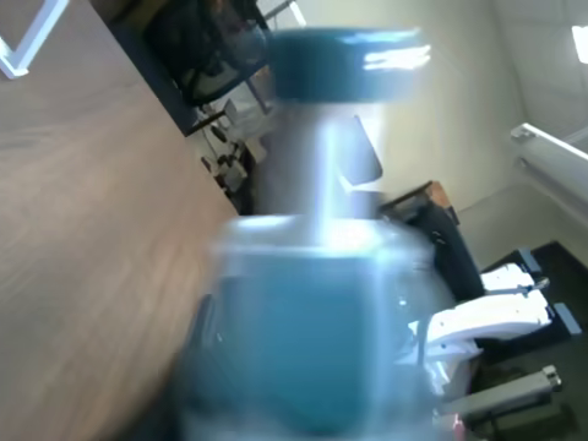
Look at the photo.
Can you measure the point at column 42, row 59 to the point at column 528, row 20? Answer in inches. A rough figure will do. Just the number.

118

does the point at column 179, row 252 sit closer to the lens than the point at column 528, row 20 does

Yes

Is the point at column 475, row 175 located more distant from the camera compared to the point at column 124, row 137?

Yes

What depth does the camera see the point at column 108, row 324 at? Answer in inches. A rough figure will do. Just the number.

17

